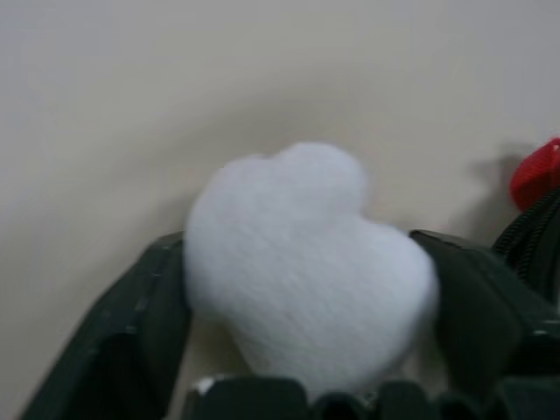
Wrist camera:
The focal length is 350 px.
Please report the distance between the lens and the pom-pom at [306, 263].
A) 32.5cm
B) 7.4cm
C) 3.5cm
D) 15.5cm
B
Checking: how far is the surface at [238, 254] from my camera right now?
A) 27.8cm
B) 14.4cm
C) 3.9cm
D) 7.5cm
D
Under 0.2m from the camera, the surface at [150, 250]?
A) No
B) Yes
B
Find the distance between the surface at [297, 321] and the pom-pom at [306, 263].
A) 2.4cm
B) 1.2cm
B
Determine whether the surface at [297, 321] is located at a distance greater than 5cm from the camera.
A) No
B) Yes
B
